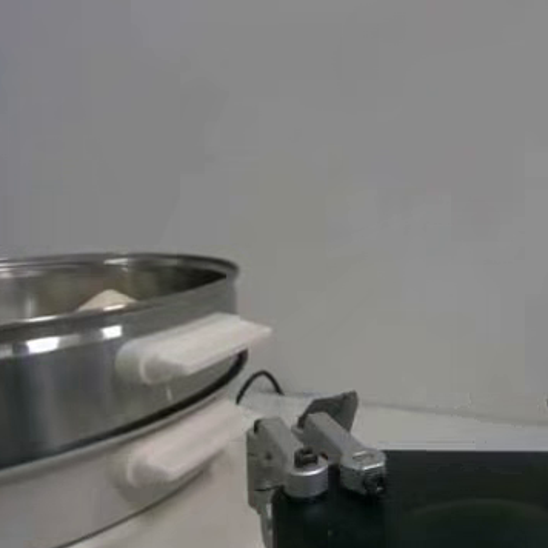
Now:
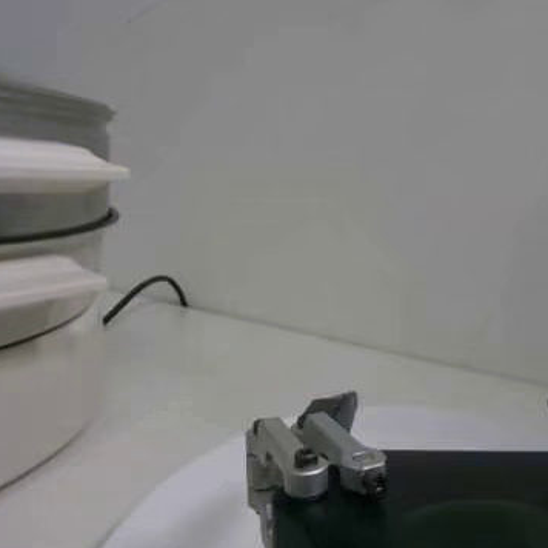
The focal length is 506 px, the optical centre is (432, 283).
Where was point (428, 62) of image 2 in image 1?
[471, 159]
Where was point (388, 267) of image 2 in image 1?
[458, 340]
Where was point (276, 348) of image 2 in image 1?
[369, 426]
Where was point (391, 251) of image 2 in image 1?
[459, 326]
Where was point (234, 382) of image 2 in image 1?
hidden
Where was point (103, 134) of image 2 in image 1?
[234, 289]
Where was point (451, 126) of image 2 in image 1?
[499, 211]
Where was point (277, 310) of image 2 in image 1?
[362, 388]
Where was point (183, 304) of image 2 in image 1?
[278, 392]
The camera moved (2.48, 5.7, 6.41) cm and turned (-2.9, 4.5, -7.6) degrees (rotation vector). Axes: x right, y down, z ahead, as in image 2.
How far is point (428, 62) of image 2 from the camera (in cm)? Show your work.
Same point in image 1: (471, 159)
Lens distortion: small
With the camera's turn undone = (471, 159) rotated by (2.9, -4.5, 7.6) degrees = (449, 136)
Shift in y = 136 - 62 = 74 px
Pixels from centre = 136 - 283 = -147 px
Depth = (focal length * move down - pixels from centre * move ahead) / shift = (506 * 5.7 - (-147) * 6.41) / 74 = (2884.2 - (-942.27)) / 74 = 3826.47 / 74 = 51.7 cm
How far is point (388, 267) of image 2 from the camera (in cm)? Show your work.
Same point in image 1: (458, 340)
Lens distortion: small
With the camera's turn undone = (458, 340) rotated by (2.9, -4.5, 7.6) degrees = (412, 315)
Shift in y = 315 - 267 = 48 px
Pixels from centre = 315 - 283 = 32 px
Depth = (focal length * move down - pixels from centre * move ahead) / shift = (506 * 5.7 - 32 * 6.41) / 48 = (2884.2 - 205.12) / 48 = 2679.08 / 48 = 55.8 cm
